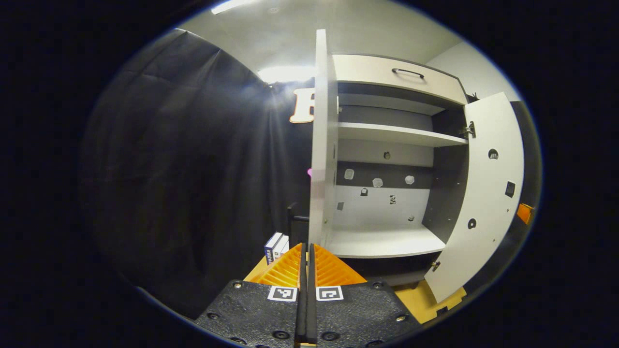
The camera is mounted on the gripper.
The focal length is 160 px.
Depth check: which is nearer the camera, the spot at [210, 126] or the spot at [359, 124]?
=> the spot at [359, 124]
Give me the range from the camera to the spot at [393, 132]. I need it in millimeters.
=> 384 mm
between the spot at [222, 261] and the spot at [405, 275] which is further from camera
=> the spot at [222, 261]
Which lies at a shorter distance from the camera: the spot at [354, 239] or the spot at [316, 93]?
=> the spot at [316, 93]
